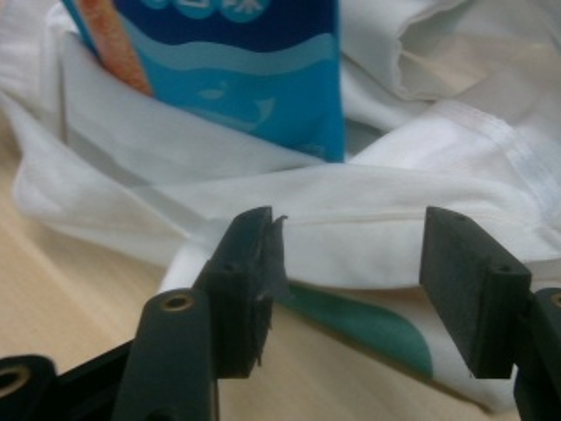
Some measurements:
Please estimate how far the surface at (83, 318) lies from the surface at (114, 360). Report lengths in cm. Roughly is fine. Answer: ~12 centimeters
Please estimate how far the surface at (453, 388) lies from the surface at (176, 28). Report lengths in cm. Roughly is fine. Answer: ~17 centimeters
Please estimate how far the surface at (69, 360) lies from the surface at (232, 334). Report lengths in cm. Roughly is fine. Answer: ~12 centimeters
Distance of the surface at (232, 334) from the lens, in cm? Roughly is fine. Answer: Maybe 7 centimeters.
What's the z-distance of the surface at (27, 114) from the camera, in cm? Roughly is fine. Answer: I'd say 20 centimeters.
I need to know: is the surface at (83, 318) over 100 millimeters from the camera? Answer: yes
